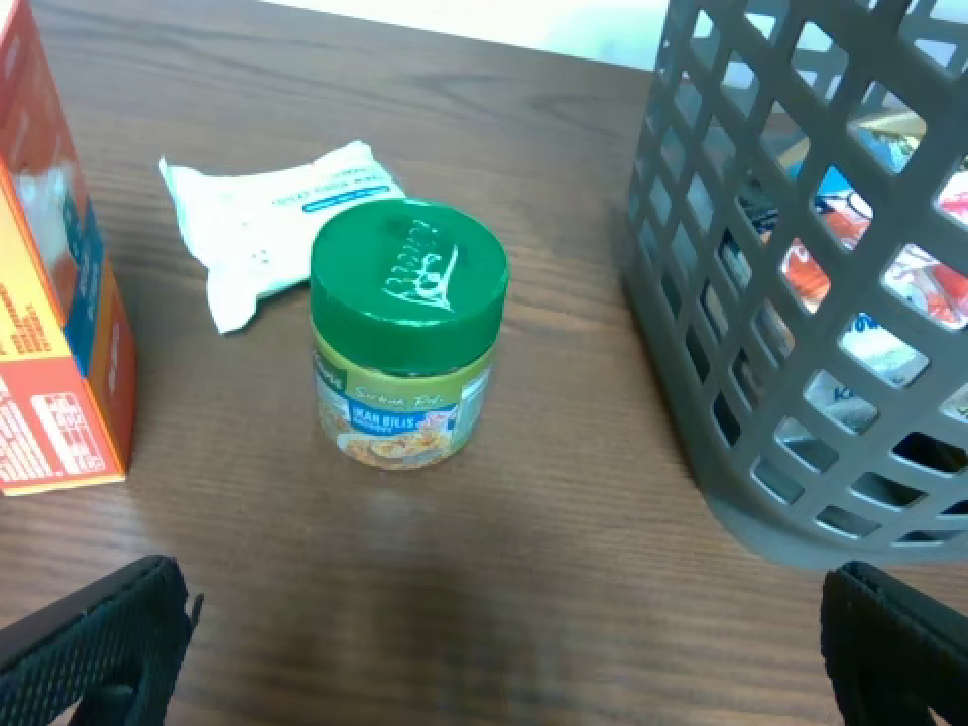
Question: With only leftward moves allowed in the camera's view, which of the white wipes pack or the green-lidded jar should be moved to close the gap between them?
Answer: The green-lidded jar

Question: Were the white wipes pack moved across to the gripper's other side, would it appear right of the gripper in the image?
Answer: Yes

